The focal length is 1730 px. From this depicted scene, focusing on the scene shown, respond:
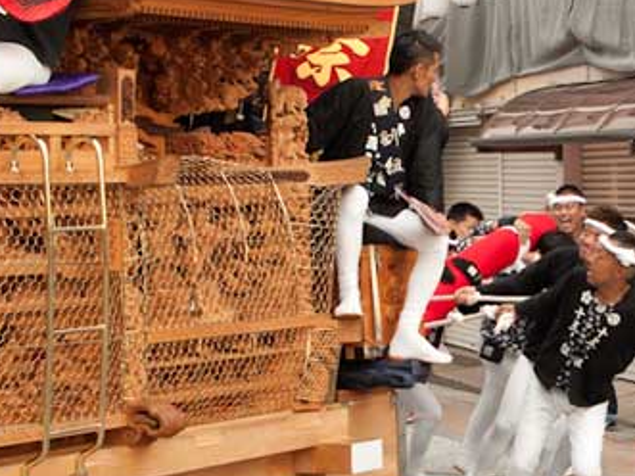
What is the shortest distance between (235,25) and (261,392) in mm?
1642

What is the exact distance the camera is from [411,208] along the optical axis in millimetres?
9095

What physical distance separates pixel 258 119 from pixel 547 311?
1.96 m

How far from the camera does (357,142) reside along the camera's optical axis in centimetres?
893

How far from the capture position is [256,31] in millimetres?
7957

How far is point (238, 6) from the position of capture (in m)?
7.52

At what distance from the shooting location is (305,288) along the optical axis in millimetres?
7820

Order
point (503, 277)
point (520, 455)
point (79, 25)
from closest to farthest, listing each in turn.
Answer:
point (79, 25) → point (520, 455) → point (503, 277)

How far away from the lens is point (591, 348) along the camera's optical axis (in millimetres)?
8864

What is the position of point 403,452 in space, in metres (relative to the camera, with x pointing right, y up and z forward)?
(0.56, -1.39, 11.26)

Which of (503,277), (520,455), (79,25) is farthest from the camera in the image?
(503,277)

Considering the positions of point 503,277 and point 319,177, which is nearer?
point 319,177

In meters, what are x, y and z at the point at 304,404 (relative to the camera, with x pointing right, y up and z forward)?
(-0.06, -0.76, 8.00)

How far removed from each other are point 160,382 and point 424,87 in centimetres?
292

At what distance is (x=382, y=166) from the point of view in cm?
911

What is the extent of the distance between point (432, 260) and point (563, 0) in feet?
31.8

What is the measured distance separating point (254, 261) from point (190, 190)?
1.67ft

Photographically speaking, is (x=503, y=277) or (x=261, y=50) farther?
(x=503, y=277)

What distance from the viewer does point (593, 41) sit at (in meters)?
17.5

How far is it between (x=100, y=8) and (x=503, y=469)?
556 centimetres

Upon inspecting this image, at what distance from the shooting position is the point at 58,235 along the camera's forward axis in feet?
21.7

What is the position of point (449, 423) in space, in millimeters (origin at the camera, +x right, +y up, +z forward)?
(1091, -1524, 14238)

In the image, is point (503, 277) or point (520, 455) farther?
point (503, 277)
